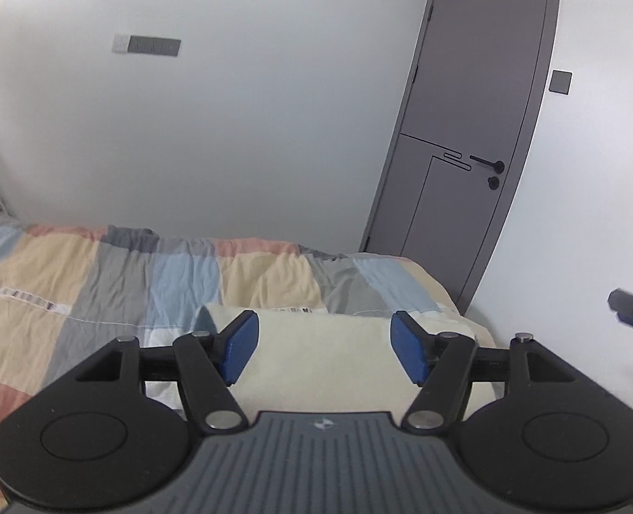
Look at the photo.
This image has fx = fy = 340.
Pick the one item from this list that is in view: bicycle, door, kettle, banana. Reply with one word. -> Door
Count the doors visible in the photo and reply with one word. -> One
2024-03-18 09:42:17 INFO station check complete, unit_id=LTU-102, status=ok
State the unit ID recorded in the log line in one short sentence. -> The unit ID in the log line is LTU-102.
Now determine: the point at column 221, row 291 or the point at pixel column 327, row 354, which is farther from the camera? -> point at column 221, row 291
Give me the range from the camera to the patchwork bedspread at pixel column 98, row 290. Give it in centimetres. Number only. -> 58.0
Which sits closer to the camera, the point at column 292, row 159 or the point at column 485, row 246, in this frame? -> point at column 485, row 246
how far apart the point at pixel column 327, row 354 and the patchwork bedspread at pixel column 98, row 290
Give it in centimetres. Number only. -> 45.2
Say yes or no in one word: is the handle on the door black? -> Yes
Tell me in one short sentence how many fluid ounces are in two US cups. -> Two US cups contain 16 US fluid ounces.
